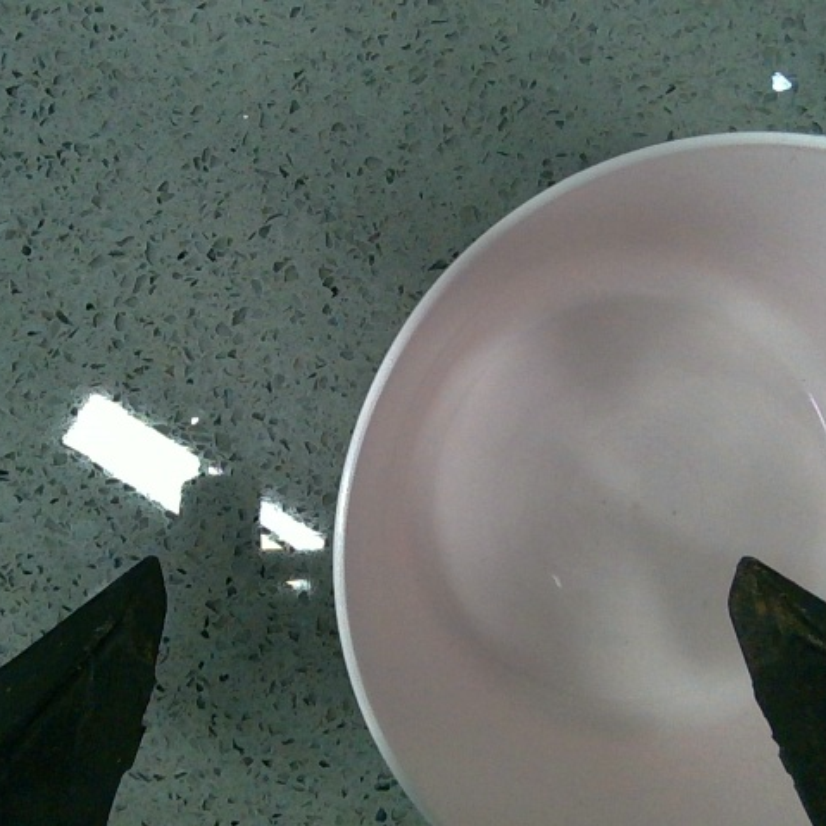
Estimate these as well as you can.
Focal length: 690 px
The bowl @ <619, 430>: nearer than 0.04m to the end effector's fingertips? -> no
